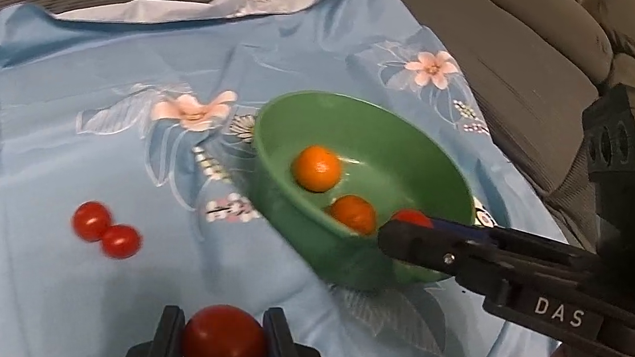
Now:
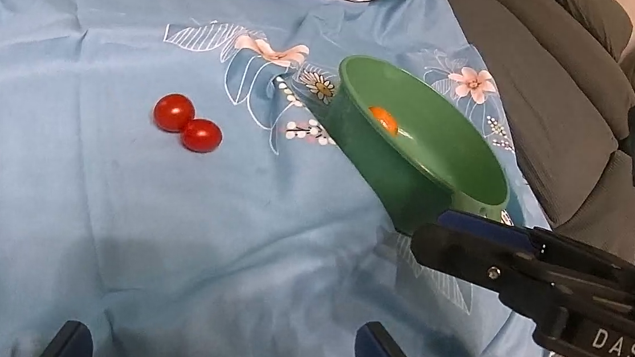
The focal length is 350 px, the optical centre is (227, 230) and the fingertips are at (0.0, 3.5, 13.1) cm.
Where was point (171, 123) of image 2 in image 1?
[91, 233]
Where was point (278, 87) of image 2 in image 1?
[196, 159]
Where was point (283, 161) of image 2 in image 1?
[208, 247]
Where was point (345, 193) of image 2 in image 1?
[275, 274]
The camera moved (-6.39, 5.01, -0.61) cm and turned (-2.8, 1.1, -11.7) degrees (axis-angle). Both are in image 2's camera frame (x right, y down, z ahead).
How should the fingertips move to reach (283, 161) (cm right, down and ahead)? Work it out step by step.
Match in image 1: (208, 247)
Lens distortion: small
With the camera's turn undone = (208, 247) rotated by (2.8, -1.1, 11.7) degrees = (200, 225)
Disparity in x = 200 − 283 = -83 px
Pixels from centre = 200 − 227 = -27 px
Depth = (focal length × move right − pixels from centre × move ahead) ÷ disparity = (350 × (-6.39) − (-27) × (-0.61)) ÷ (-83) = (-2236.5 − 16.47) ÷ (-83) = -2252.97 ÷ (-83) = 27.1 cm
Right of the camera = (x − centre x) × depth ÷ focal length = (283 − 227) × 27.1 ÷ 350 = 4.3 cm
Down from the camera = (y − centre y) × depth ÷ focal length = (161 − 230) × 27.1 ÷ 350 = -5.3 cm
From the fingertips = (right, down, depth) − fingertips = (4.3, -5.3, 27.1) − (0.0, 3.5, 13.1) = (4.3, -8.8, 14.0) cm
Is that point where the fingertips would close? no
